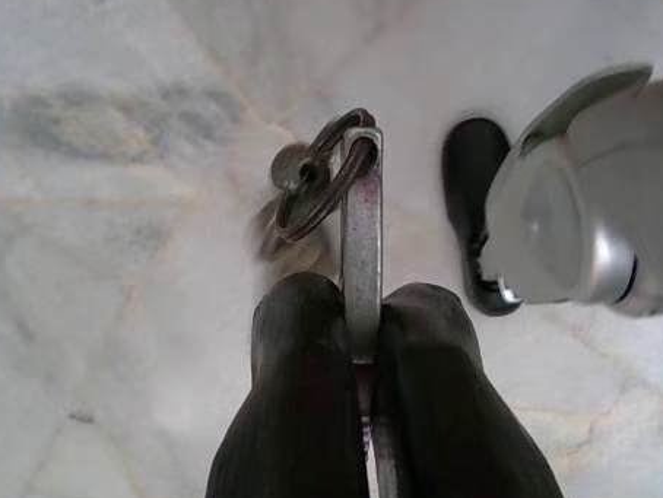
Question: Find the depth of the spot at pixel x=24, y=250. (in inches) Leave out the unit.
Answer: 26.9

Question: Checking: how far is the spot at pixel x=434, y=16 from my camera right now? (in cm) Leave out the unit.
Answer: 58.7

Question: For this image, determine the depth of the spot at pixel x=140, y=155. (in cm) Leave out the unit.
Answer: 64.4

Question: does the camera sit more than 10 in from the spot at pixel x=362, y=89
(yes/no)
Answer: yes

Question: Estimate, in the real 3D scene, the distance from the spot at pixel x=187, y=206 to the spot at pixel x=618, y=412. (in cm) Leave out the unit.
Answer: 51.4

